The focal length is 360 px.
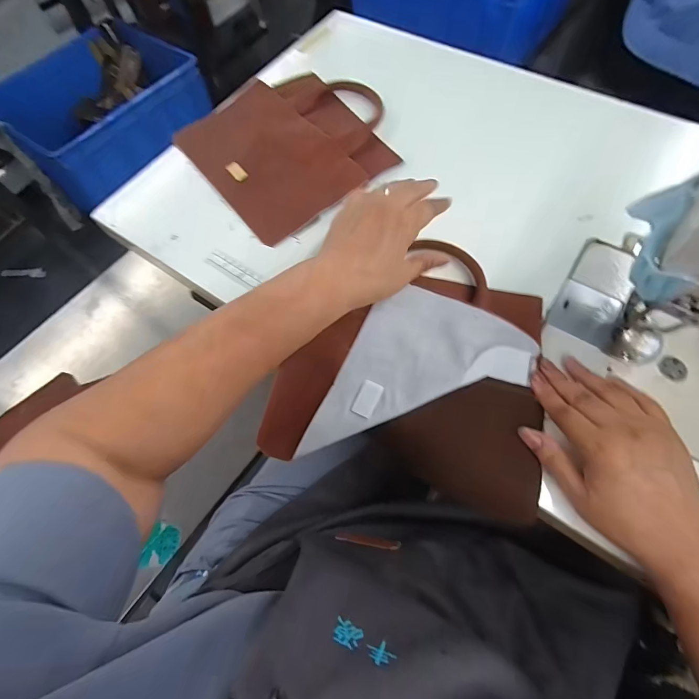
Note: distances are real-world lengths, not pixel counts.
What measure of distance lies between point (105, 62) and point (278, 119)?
137.8 centimetres

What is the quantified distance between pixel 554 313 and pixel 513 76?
0.366 m

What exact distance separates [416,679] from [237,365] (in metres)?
0.221

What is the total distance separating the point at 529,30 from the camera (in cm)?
87.9

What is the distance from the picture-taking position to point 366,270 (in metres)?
0.289

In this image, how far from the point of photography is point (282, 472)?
51.6 centimetres

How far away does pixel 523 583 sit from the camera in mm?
428

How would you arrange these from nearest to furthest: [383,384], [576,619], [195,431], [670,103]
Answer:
[195,431] → [383,384] → [576,619] → [670,103]

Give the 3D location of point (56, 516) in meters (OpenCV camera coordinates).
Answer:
(-0.159, 0.090, 0.195)

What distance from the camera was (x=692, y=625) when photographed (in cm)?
22.9

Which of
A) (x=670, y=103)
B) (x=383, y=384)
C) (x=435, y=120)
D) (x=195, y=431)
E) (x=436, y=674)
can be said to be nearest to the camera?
(x=436, y=674)

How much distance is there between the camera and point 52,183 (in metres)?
1.279

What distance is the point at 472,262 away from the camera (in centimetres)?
37.4

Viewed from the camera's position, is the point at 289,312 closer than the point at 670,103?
Yes

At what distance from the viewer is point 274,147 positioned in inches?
17.99

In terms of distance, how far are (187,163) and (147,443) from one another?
15.29 inches

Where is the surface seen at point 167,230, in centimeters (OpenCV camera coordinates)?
(-22.0, -14.4, 43.3)

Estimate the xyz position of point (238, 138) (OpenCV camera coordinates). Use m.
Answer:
(-0.144, -0.275, 0.467)

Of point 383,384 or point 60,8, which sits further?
point 60,8

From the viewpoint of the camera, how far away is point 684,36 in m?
0.714

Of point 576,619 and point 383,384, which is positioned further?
point 576,619

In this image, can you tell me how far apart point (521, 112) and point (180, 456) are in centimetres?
55.5

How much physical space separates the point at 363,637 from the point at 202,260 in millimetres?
381
